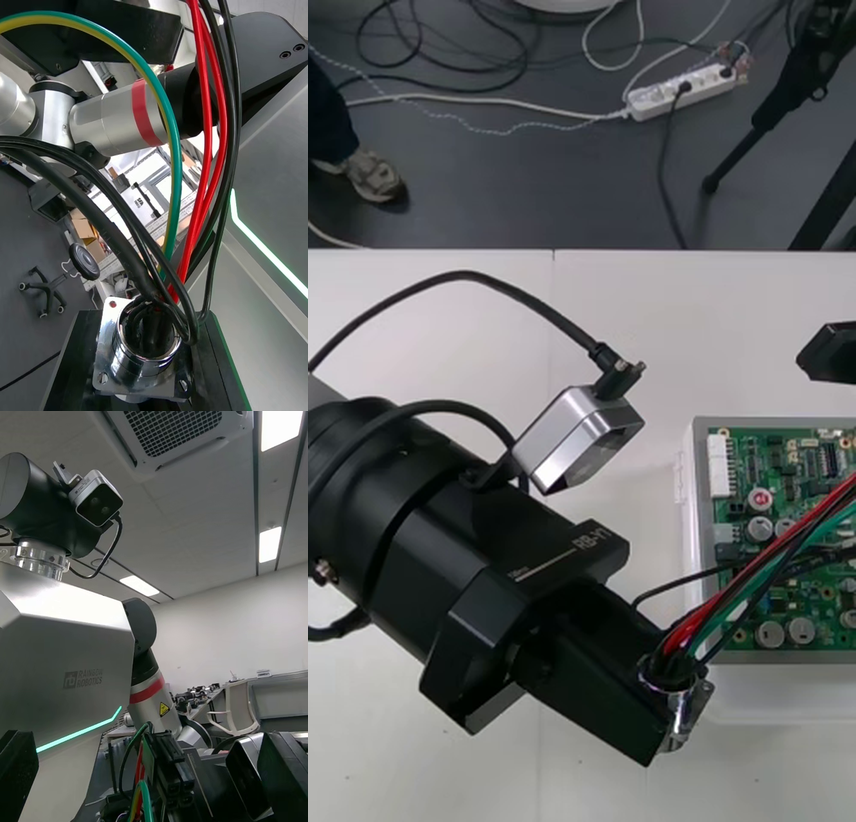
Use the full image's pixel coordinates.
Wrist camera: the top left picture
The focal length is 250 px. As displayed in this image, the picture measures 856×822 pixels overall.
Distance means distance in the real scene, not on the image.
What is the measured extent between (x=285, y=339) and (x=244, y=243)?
57 mm

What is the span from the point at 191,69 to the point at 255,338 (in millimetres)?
276

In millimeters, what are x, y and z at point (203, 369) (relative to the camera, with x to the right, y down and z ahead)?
(18, 56, 84)

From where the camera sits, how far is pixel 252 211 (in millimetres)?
160

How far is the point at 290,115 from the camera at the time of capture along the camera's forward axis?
15.7 cm

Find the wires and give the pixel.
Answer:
(206, 161)

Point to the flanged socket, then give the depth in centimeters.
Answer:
[138, 355], 8.3 centimeters

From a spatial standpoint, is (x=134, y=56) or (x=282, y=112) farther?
(x=282, y=112)

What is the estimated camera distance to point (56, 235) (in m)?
2.724

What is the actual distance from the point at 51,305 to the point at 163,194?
2.287m

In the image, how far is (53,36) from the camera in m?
0.130

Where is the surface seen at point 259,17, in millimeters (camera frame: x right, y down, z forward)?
(115, -201, 266)

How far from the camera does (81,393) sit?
0.245 ft

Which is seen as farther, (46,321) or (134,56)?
(46,321)

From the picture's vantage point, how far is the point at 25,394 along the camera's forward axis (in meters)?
1.673

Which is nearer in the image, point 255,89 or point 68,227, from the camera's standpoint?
point 255,89

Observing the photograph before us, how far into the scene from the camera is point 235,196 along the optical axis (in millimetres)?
169

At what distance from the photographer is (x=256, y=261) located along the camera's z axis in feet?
0.497

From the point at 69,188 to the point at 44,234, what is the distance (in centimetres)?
265.9
